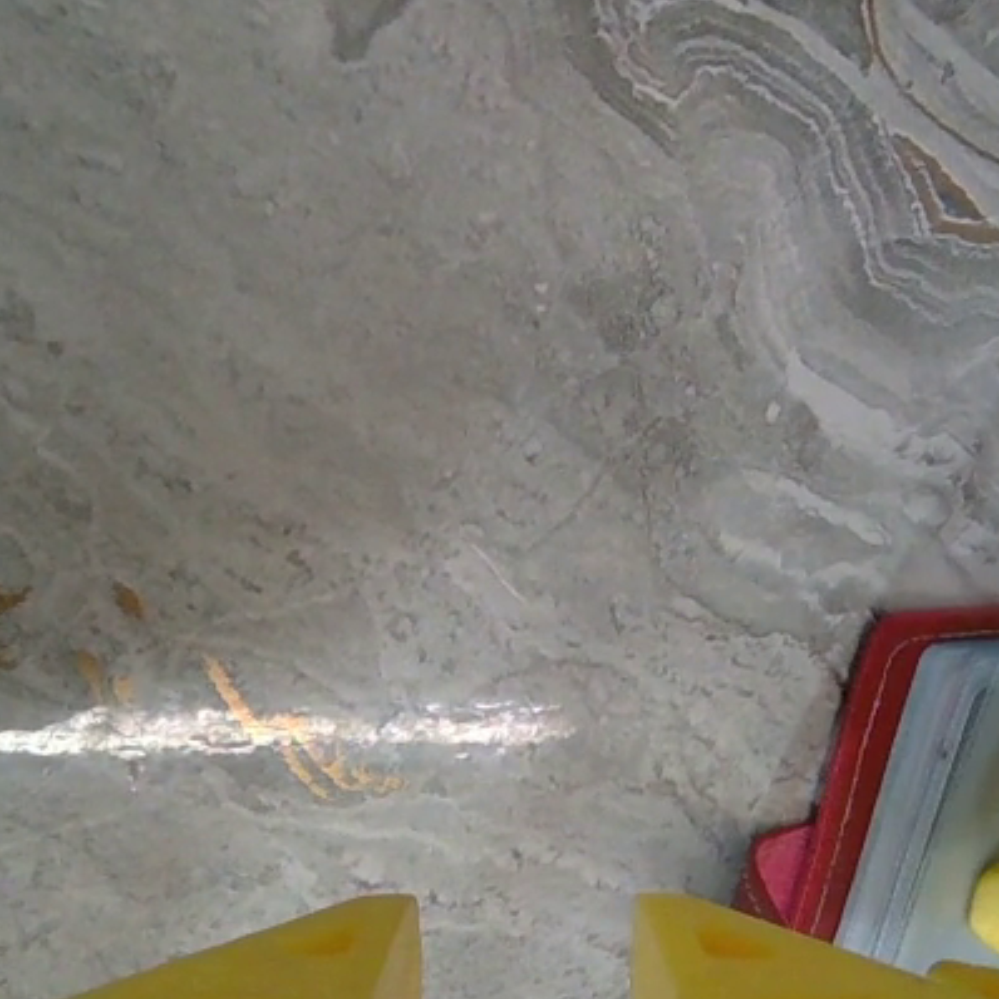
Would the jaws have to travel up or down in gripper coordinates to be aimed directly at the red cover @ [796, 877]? down
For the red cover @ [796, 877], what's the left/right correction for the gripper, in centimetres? 4.9 cm to the right
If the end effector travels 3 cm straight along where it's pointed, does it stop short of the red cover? yes
